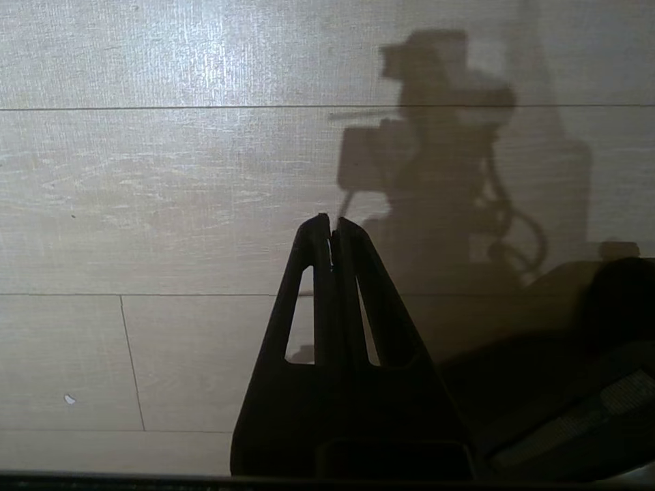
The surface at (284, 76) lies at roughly 39.5 cm from the camera.
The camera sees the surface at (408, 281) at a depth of 47.9 cm.
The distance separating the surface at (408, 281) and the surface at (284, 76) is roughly 24.1 cm.
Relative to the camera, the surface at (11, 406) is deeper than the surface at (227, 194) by 8.6 cm.
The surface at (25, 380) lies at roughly 50.2 cm from the camera.
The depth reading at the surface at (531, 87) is 41.4 cm.
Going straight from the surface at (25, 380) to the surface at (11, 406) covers 5.0 cm.
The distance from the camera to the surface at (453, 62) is 40.1 cm.
